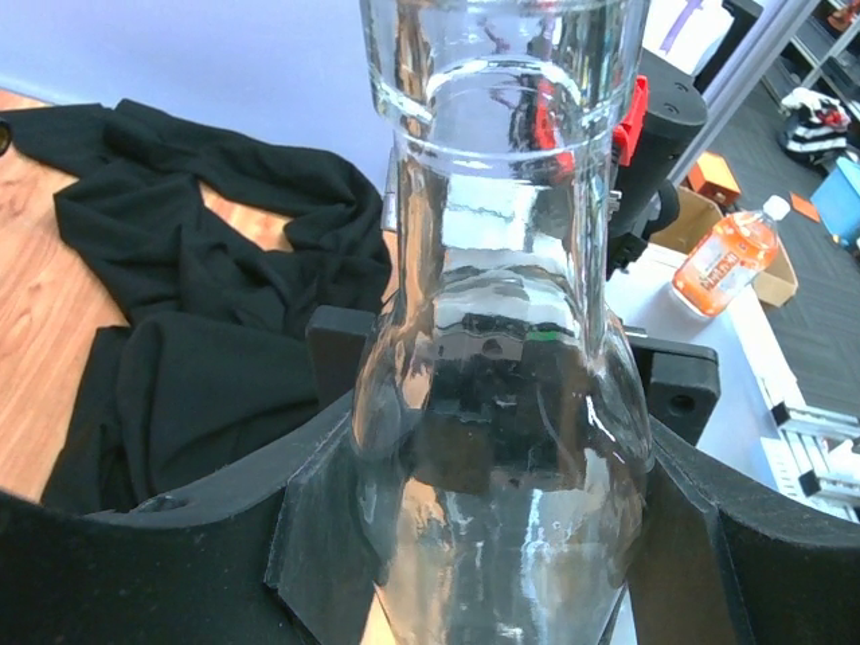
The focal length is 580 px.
To end up at the black cloth at (x=196, y=390), should the rack at (x=817, y=46) be nudged left or right?
Answer: Left.
To get the bottle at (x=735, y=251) to the horizontal middle of the wrist-camera image, which way does it need to be moved sideways?
Answer: Left.
Based on the photo, is the bottle too wide to grip with fingers that open to 20 cm? Yes or no?
Answer: No.
which direction in depth does the bottle travel to get to the rack at (x=817, y=46): farther from the camera or closer to it?
Answer: Farther.
